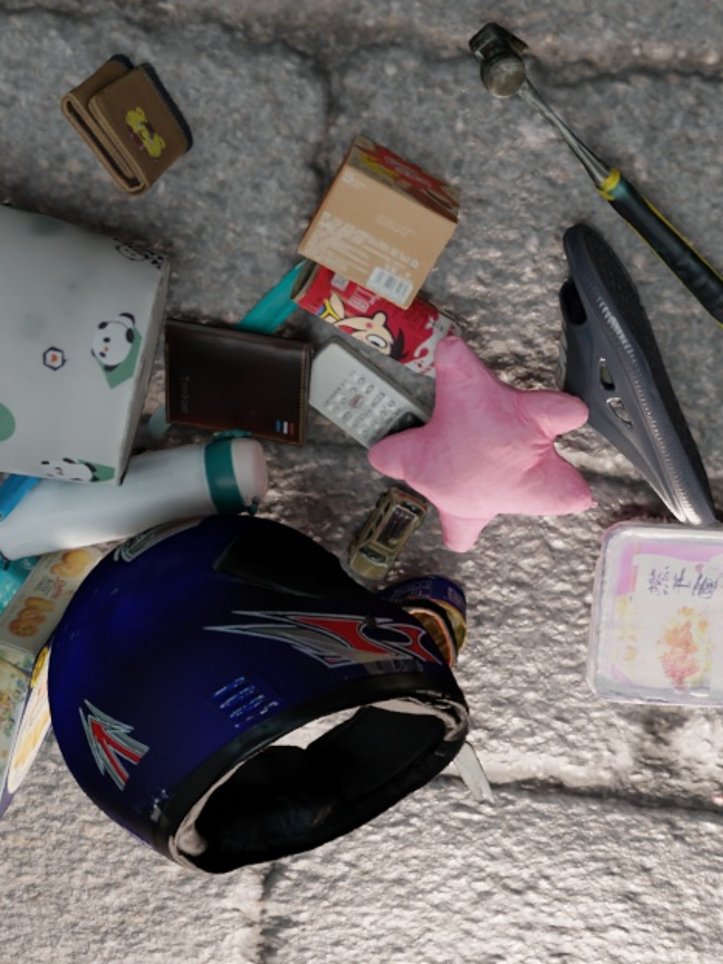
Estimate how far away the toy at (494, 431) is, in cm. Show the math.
Edge pixels: (435, 396), (594, 502)
Physical size ≈ 15.1 cm
Size in the image = √((594 - 435)² + (502 - 396)²) = 191 px
Focal length ≈ 1420 px
Depth = focal length · physical size / size in the image = 1420 · 15.1 / 191 = 112.3 cm
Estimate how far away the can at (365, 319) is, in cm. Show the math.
Edge pixels: (302, 275), (438, 345)
Physical size ≈ 11.9 cm
Size in the image = √((438 - 302)² + (345 - 275)²) = 153 px
Depth = focal length · physical size / size in the image = 1420 · 11.9 / 153 = 110.4 cm
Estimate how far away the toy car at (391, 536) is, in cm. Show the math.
Edge pixels: (410, 490), (357, 579)
Physical size ≈ 8.8 cm
Size in the image = √((410 - 357)² + (579 - 490)²) = 104 px
Depth = focal length · physical size / size in the image = 1420 · 8.8 / 104 = 120.2 cm
